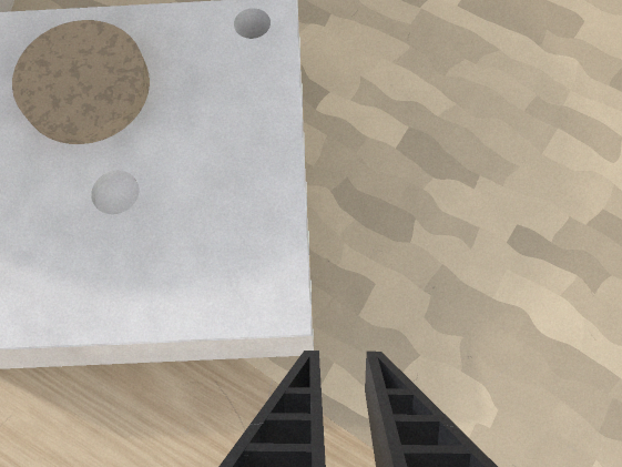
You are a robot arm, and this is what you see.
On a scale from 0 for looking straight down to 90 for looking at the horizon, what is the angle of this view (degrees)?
21 deg
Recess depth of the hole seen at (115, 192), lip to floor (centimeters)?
0.5 cm
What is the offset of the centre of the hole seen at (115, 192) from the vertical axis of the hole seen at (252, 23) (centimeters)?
8.6 cm
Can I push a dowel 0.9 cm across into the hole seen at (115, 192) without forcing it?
yes
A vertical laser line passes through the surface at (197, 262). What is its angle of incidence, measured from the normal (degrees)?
0 deg
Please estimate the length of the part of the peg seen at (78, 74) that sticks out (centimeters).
0.9 cm
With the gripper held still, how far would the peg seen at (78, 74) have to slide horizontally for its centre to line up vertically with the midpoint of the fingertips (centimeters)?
14.9 cm
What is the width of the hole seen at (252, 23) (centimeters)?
1.5 cm
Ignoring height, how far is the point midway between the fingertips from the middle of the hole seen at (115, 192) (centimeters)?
10.6 cm
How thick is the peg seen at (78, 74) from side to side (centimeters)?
4.9 cm
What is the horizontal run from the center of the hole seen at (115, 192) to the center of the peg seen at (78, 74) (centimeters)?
4.7 cm
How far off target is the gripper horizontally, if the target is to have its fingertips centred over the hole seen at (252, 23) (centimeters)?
14.7 cm
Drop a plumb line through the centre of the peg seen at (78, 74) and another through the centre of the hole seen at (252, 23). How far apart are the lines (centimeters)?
6.9 cm
